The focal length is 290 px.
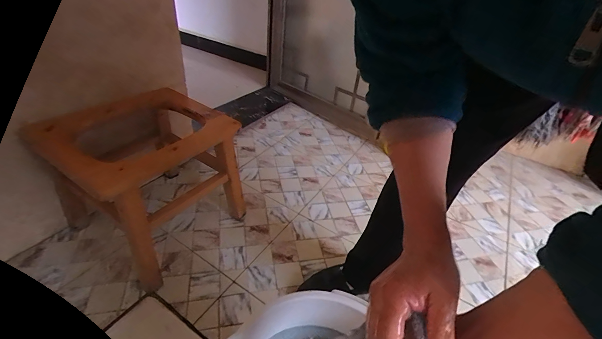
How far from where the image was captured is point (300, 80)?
1461 mm

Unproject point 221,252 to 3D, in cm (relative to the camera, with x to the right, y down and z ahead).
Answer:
(-21.7, 22.7, 79.8)

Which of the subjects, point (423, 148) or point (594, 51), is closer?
point (594, 51)

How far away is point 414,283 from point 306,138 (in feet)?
3.55

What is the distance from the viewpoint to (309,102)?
1.56 metres

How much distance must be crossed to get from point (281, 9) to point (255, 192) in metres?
0.96

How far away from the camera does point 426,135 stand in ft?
1.04

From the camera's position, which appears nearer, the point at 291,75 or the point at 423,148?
the point at 423,148

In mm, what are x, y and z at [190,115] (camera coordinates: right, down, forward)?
(-280, -137, 734)

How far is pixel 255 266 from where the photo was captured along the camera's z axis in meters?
0.77

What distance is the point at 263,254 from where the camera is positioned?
80.3 centimetres

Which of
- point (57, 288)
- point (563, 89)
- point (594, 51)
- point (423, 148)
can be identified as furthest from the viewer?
point (57, 288)

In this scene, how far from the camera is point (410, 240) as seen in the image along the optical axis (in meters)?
0.30

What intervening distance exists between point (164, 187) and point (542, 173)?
1492mm

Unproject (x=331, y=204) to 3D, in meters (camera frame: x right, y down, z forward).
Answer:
(0.107, 0.119, 1.000)

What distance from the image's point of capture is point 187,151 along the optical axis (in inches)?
24.76

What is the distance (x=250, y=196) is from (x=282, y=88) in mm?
830

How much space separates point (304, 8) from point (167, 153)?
3.519ft

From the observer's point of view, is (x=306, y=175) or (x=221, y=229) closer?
(x=221, y=229)

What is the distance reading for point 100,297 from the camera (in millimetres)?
658

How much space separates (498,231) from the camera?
966mm

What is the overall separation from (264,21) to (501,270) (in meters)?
1.78

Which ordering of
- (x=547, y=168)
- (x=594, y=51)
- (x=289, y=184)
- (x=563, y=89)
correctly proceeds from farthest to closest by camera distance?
(x=547, y=168)
(x=289, y=184)
(x=563, y=89)
(x=594, y=51)
